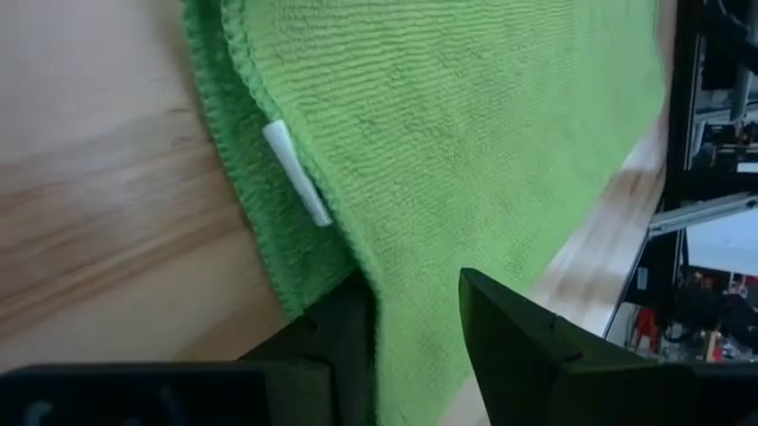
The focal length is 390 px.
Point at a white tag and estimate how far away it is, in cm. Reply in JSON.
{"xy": [275, 130], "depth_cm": 7.9}
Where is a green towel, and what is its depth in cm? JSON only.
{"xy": [467, 108], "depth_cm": 13.1}
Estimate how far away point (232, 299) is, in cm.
8.0
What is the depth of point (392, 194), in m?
0.109
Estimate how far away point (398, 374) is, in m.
0.112
